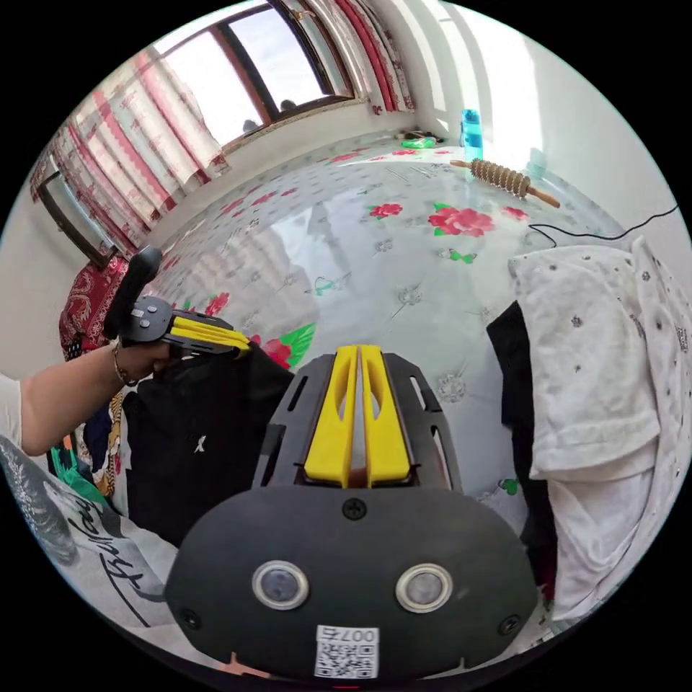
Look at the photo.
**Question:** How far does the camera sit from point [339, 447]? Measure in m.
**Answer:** 0.066 meters

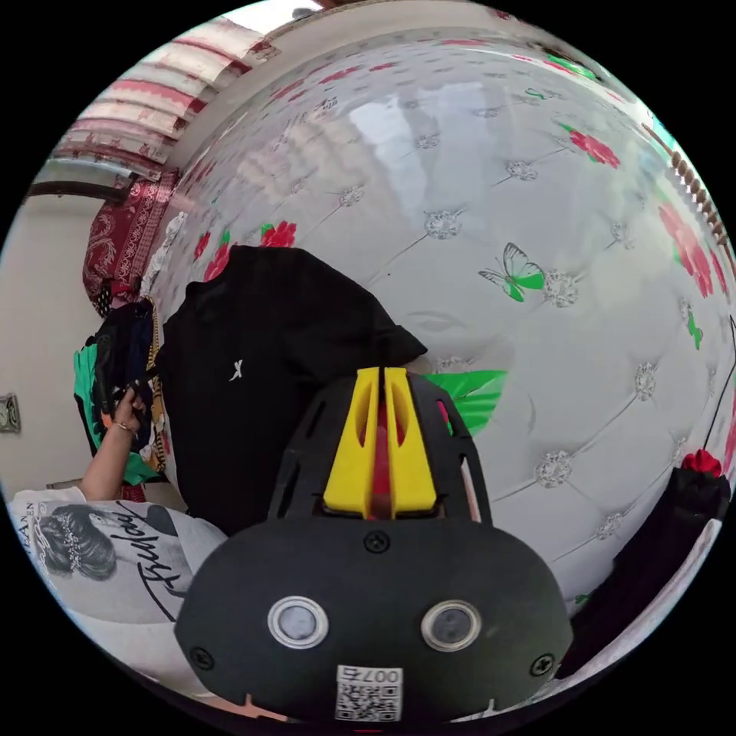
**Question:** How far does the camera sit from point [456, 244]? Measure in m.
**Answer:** 0.168 meters

